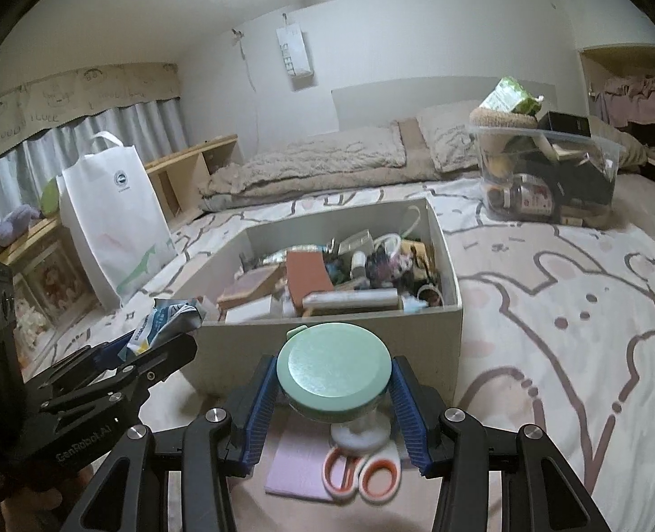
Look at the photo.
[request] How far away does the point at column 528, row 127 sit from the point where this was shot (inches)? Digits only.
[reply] 15.1
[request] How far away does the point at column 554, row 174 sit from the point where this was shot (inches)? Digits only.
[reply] 15.8
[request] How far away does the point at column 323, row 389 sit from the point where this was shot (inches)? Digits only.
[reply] 3.9
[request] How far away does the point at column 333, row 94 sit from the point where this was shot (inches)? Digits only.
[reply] 46.0
